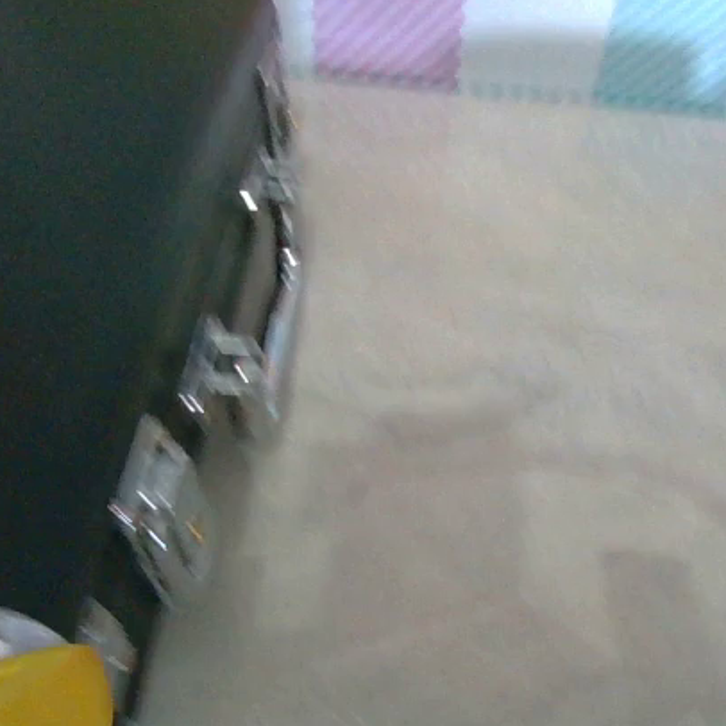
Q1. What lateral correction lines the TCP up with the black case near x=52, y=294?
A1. 90 millimetres to the left

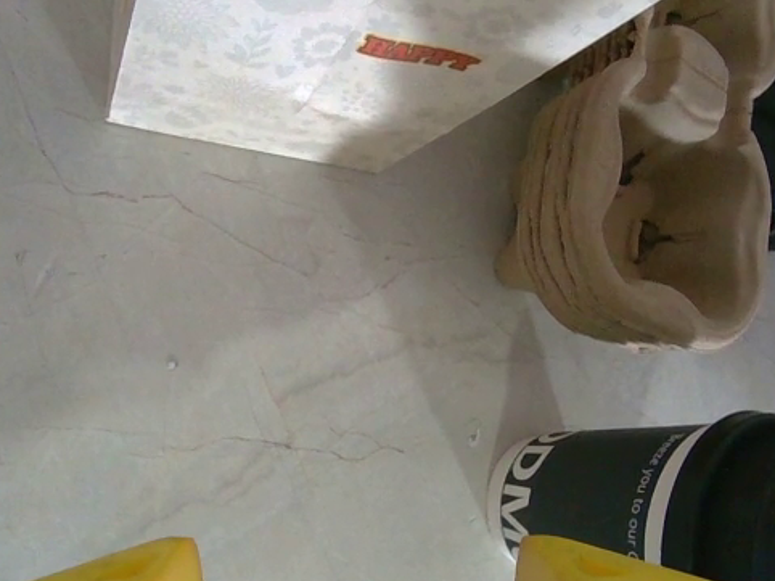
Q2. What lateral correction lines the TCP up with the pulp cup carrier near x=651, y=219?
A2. 138 millimetres to the right

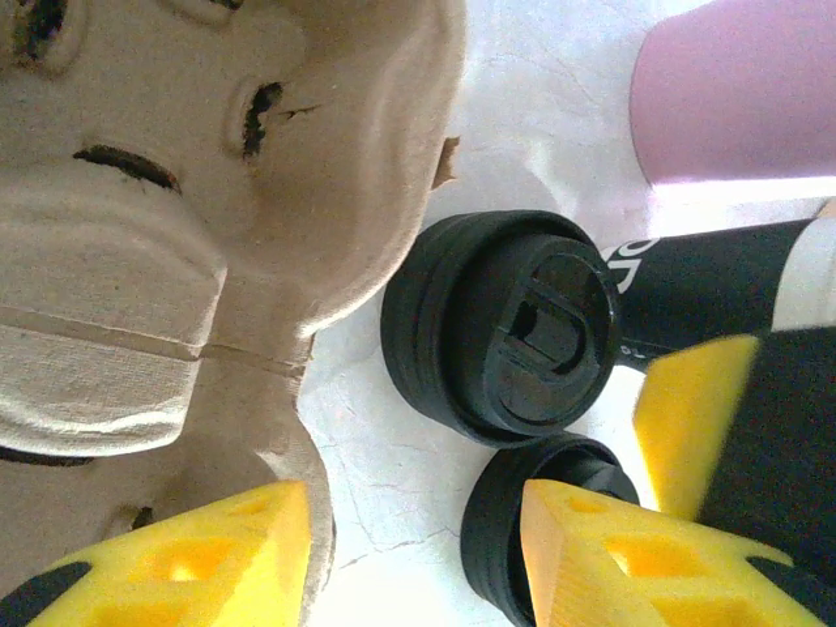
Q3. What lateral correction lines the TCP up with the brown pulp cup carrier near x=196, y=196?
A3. 53 millimetres to the left

